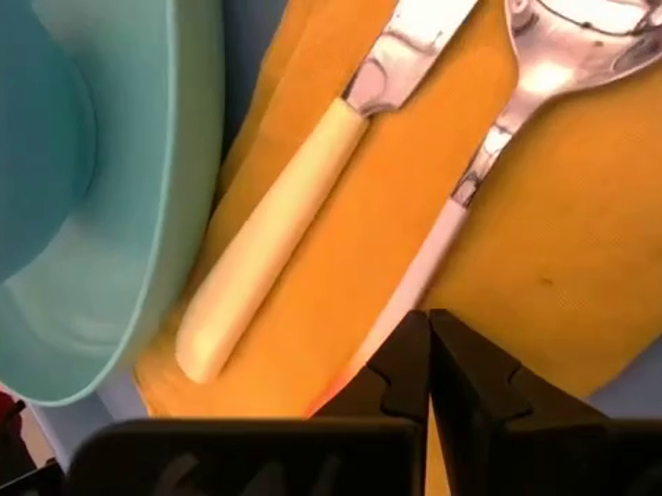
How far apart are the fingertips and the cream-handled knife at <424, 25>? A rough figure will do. approx 7 centimeters
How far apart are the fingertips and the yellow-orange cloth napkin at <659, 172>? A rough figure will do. approx 6 centimeters
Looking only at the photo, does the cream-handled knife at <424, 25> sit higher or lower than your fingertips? higher
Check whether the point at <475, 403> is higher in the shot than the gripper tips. no
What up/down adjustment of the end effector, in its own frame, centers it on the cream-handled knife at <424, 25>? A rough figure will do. up: 7 centimeters
